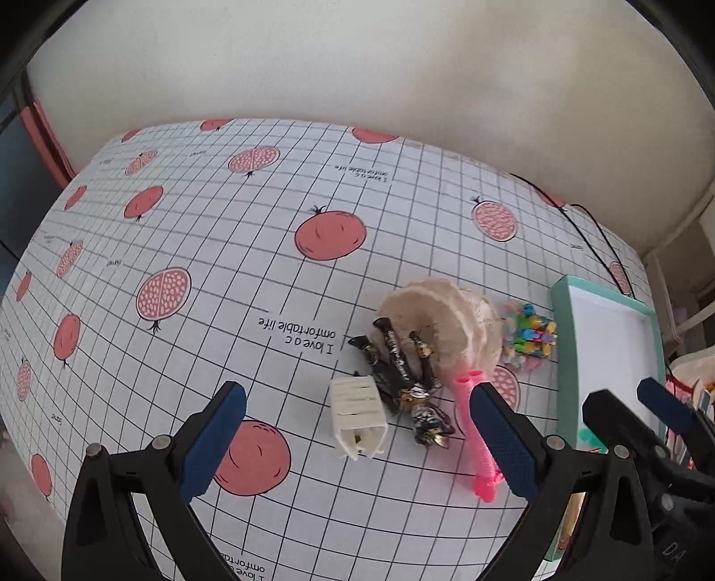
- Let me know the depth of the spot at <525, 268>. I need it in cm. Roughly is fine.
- 26 centimeters
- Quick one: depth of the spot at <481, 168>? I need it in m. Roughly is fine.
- 0.33 meters
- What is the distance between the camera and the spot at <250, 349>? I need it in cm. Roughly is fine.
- 21 centimeters
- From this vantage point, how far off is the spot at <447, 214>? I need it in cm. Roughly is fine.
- 29 centimeters
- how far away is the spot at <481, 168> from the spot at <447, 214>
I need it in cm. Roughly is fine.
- 13 centimeters
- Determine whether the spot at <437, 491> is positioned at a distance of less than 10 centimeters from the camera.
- no
